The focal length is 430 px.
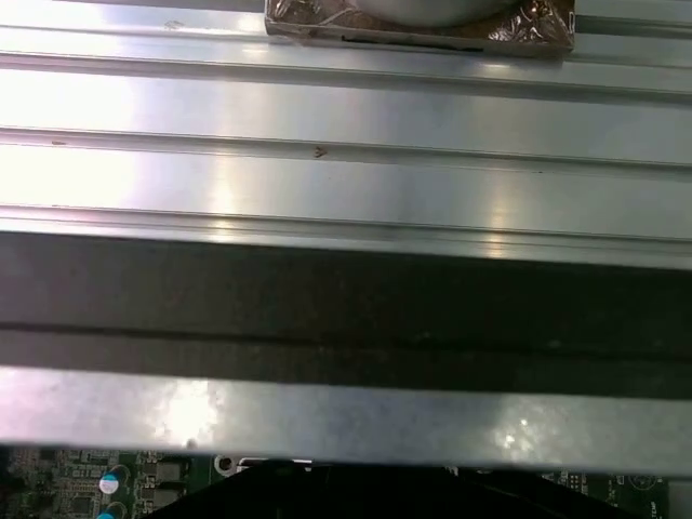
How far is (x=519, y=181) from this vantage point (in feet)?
0.734

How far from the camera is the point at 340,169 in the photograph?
0.224 metres

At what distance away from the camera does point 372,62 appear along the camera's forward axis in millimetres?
223

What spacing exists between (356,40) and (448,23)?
0.153ft

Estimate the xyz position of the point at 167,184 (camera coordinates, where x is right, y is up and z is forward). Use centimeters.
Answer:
(-9.1, 4.1, 22.1)

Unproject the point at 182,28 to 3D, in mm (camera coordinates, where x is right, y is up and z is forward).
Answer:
(-85, 124, 224)

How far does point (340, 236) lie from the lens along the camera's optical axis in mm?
222

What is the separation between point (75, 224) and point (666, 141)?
1.013ft

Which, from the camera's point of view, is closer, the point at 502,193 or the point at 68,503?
the point at 68,503

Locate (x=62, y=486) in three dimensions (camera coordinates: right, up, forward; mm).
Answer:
(-117, -92, 177)

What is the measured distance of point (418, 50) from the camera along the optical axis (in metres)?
0.223

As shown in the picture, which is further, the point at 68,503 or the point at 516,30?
the point at 516,30

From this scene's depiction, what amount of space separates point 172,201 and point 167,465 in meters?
0.125

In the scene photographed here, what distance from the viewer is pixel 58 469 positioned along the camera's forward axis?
0.582 feet

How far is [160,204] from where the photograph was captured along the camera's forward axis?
22.0cm

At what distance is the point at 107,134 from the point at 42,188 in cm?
4.3

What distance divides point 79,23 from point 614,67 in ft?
0.928

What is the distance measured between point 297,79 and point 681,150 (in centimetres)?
20.3

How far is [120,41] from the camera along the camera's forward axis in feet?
0.729

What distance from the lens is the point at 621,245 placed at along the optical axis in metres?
0.222

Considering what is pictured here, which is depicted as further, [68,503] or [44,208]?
[44,208]
